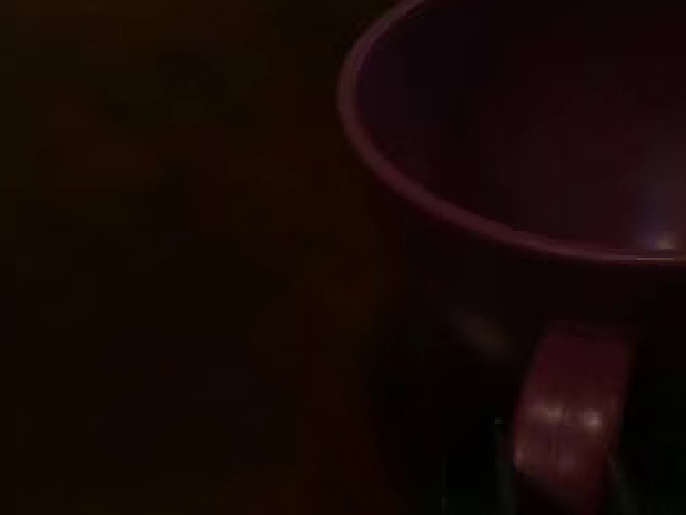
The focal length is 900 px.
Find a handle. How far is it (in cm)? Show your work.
Position in the image: (567, 416)
Edge pixels: (516, 411), (615, 436)
Apparent span = √((615 − 516)² + (436 − 411)²) = 102 px
Real span ≈ 1.2 cm
Distance = focal length × real span / apparent span = 900 × 1.2 / 102 = 10.6 cm
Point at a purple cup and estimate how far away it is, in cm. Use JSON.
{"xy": [667, 158], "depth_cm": 19.5}
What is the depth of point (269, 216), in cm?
24.0
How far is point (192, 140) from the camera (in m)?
0.264
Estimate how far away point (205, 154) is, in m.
0.259
